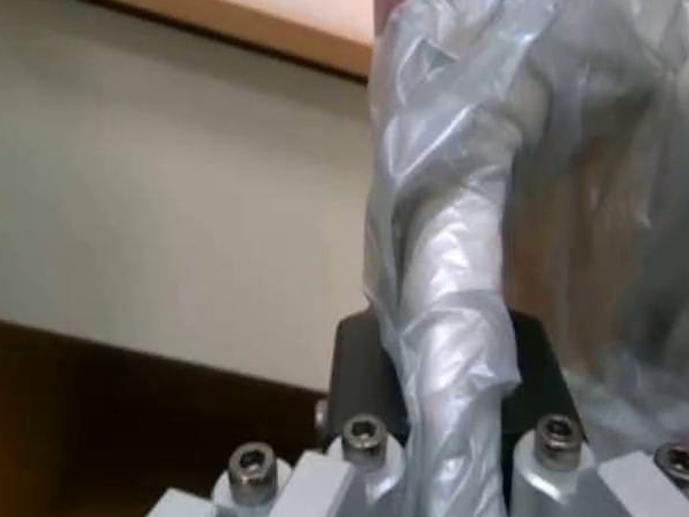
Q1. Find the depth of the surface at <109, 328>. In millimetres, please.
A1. About 329 mm from the camera.

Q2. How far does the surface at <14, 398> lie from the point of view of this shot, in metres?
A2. I'd estimate 0.410 m.

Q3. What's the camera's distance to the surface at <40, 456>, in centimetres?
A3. Depth: 46.6 cm.

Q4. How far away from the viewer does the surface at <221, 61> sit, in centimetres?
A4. I'd say 29.5 cm.

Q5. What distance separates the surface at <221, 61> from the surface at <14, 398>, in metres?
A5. ~0.259 m

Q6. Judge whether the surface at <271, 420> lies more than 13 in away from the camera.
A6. Yes

